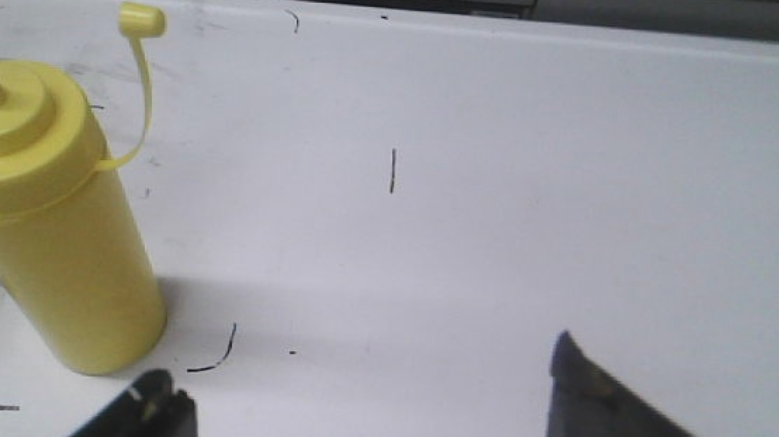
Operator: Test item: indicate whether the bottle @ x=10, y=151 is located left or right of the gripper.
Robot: left
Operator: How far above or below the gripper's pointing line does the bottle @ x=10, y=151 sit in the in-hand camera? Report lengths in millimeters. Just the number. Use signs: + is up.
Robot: 13
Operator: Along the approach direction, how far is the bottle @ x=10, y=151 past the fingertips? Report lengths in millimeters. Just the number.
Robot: 130
